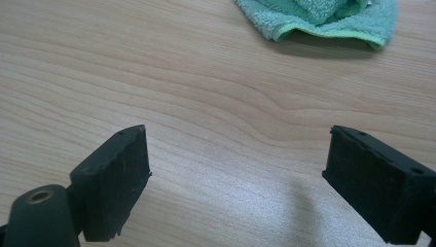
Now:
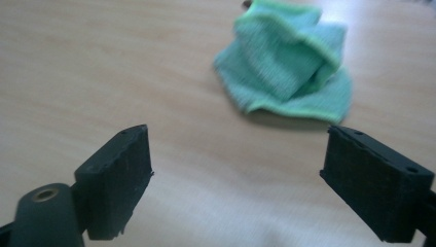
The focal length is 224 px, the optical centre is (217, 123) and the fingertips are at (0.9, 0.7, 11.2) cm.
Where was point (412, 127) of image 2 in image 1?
out of view
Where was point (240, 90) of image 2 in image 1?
[267, 14]
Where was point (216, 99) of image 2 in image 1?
[239, 29]
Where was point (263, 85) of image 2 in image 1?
[295, 8]
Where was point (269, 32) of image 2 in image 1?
out of view
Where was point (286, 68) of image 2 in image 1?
out of view
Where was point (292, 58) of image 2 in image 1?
out of view
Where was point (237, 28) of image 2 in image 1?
out of view
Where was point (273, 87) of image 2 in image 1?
[306, 9]
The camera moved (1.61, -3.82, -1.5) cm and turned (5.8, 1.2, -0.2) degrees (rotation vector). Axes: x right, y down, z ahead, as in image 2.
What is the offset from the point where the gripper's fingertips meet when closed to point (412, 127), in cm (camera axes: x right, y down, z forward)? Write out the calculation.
Same point in image 1: out of view, so can't triangulate
Estimated depth ≈ 19.1 cm
Right of the camera ≈ 16.8 cm
Down from the camera ≈ 0.3 cm
Offset = (right, down, depth) − fingertips = (16.8, 0.3, 19.1) − (0.9, 0.7, 11.2) = (15.9, -0.4, 7.9) cm
Is that point where the fingertips would close? no
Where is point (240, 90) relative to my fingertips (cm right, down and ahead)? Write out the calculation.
Same point in image 1: (267, 14)
Lens distortion: small
Without the rotation = (267, 14) rotated by (-5.8, -1.2, 0.2) degrees = (260, 41)
Disparity in y = 41 − 90 = -49 px
Pixels from centre = 41 − 123 = -82 px
Depth = (focal length × move down − pixels from centre × move ahead) / disparity = (224 × (-3.82) − (-82) × (-1.5)) / (-49) = (-855.68 − 123) / (-49) = -978.68 / (-49) = 20.0 cm
Right of the camera = (x − centre x) × depth / focal length = (240 − 217) × 20.0 / 224 = 2.1 cm
Down from the camera = (y − centre y) × depth / focal length = (90 − 123) × 20.0 / 224 = -2.9 cm
Offset = (right, down, depth) − fingertips = (2.1, -2.9, 20.0) − (0.9, 0.7, 11.2) = (1.2, -3.6, 8.8) cm
Is that point where the fingertips would close? no
